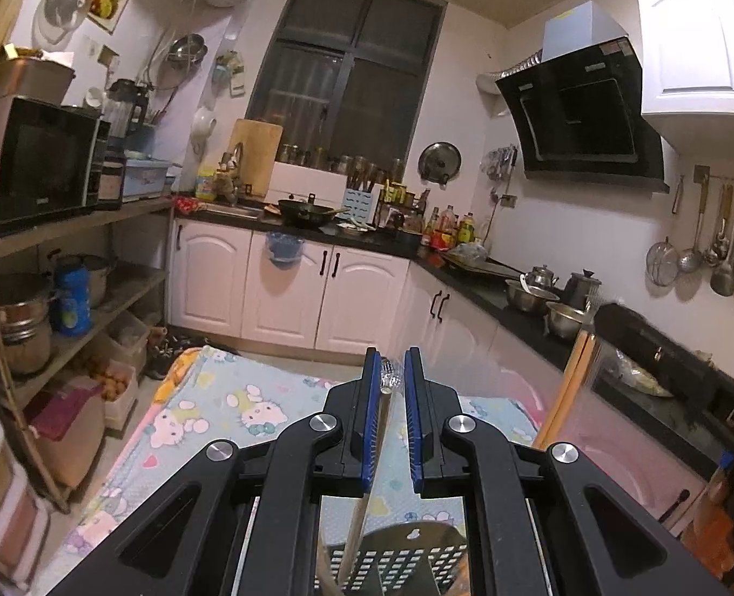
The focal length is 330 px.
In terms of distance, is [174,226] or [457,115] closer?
[174,226]

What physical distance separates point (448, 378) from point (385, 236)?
98.7 centimetres

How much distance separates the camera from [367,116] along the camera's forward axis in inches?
79.84

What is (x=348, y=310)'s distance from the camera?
174.2 cm

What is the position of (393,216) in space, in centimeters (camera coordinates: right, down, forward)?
(16.5, -51.7, 206.3)

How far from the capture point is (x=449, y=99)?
1.99 m

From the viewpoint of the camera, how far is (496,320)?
98.2 cm

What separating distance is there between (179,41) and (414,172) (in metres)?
1.73

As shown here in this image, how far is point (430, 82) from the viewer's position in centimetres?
194.3

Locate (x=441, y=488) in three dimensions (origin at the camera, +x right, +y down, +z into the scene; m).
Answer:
(0.016, 0.043, 0.065)

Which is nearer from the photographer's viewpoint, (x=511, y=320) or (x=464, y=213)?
(x=511, y=320)

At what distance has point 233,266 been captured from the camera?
1.54m

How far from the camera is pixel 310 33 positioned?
1778 mm

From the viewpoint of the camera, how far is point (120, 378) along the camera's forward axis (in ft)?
3.29

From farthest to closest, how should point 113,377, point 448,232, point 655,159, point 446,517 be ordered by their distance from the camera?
point 448,232 → point 113,377 → point 655,159 → point 446,517

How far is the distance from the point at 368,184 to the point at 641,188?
5.303 feet

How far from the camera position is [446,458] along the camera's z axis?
70 mm

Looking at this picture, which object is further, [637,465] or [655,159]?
[655,159]

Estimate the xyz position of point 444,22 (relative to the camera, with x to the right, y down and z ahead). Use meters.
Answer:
(0.537, -2.045, 1.799)

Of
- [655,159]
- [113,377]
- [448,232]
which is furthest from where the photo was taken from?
[448,232]

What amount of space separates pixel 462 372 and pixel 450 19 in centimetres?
245.4

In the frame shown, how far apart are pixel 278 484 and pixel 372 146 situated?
228.6cm

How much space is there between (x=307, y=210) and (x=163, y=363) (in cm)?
101.8
